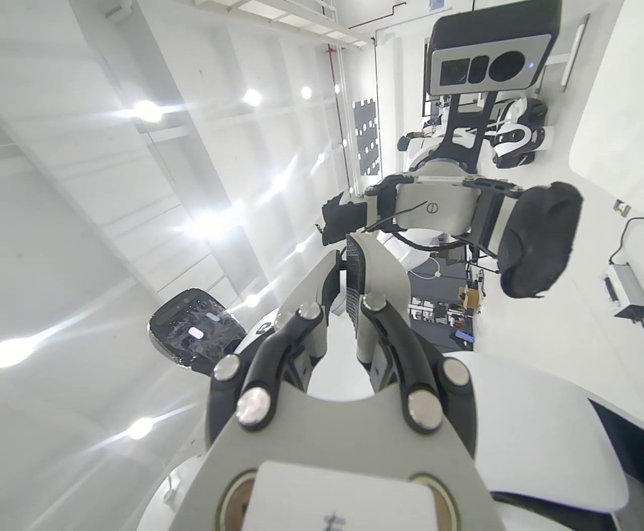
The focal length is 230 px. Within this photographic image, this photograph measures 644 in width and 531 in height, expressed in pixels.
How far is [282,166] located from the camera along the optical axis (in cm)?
535.4

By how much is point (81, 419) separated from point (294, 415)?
499.5cm

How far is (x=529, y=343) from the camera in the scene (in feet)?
7.383

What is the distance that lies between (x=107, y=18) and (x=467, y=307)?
736.0cm

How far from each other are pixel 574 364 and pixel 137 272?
5.089 m

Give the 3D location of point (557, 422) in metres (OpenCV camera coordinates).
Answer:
(0.282, 0.227, 0.293)

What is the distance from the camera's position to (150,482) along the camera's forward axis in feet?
11.571

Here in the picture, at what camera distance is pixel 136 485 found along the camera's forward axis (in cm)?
337.6

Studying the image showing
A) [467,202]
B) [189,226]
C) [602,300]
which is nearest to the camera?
[467,202]

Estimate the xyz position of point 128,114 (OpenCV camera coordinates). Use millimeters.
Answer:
(-3072, -1933, 3234)

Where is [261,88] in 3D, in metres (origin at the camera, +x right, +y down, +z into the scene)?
(-1.733, -3.471, 4.848)

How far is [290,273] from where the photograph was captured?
575.6cm

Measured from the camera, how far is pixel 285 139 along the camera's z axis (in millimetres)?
5370

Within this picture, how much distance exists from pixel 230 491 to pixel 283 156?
591.3cm

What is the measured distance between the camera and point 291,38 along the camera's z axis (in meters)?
5.279

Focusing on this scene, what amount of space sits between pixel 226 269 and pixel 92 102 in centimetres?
298.4

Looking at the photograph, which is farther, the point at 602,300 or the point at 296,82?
the point at 296,82

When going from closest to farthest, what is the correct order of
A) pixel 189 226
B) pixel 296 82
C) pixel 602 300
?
pixel 602 300, pixel 189 226, pixel 296 82

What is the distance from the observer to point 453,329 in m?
4.639

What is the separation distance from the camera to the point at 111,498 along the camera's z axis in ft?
10.197

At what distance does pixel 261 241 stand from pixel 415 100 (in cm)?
543.4

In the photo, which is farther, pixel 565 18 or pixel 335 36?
pixel 335 36
